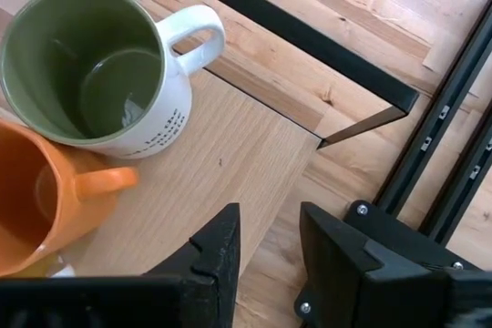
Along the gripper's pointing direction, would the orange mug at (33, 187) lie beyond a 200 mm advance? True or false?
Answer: false
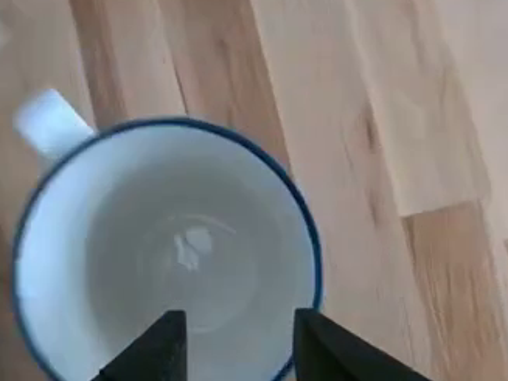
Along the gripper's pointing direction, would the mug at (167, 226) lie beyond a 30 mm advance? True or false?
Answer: true
